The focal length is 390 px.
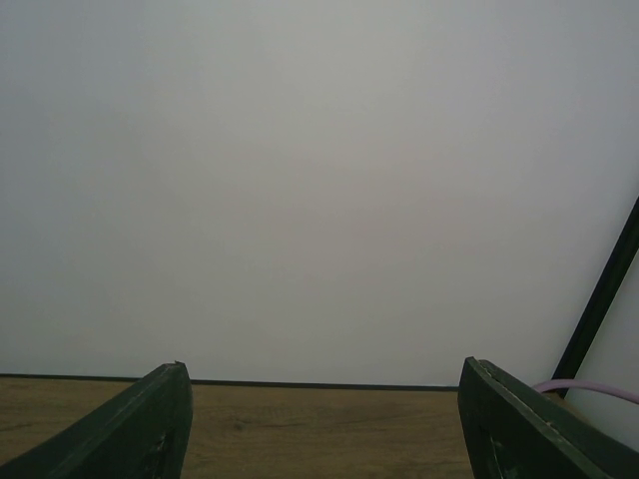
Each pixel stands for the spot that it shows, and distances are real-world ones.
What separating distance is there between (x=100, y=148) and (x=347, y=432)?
554mm

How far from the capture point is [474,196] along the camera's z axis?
700 millimetres

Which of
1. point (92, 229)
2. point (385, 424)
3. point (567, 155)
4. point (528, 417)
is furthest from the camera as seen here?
point (567, 155)

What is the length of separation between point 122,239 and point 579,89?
793mm

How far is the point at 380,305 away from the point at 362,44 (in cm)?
43.9

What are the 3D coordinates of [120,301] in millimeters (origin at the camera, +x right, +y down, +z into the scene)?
(-312, 91, 598)

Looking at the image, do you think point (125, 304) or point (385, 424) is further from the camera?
point (385, 424)

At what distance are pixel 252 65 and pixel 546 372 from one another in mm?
920

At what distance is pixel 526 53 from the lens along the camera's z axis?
62.8cm

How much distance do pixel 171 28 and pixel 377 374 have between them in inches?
26.81

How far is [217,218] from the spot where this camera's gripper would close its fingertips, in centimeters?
52.9

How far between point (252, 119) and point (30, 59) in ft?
0.892

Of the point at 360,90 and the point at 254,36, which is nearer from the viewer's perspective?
the point at 254,36

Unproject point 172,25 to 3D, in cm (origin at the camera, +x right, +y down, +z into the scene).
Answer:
(-19.2, -27.7, 49.2)

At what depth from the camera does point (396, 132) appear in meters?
0.620

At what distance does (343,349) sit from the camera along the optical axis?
740 millimetres

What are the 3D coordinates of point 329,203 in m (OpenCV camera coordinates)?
(0.010, -0.064, 0.633)

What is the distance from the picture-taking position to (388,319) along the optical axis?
0.744m

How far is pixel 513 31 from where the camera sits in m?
0.609

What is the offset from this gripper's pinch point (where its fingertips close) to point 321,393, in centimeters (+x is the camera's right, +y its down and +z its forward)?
(-0.3, 23.3, 60.0)

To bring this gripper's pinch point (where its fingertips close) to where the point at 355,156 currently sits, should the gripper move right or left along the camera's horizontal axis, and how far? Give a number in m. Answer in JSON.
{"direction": "right", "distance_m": 0.050}

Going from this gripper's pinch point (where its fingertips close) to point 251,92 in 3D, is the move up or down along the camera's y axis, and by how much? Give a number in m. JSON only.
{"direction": "up", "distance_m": 0.245}

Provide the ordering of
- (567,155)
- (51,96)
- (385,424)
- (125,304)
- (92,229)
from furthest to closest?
(567,155) > (385,424) > (125,304) > (92,229) > (51,96)

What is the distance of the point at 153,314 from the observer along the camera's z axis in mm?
618

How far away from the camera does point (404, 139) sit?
628 millimetres

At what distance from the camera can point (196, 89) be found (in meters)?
0.525

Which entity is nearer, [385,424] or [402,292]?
[385,424]
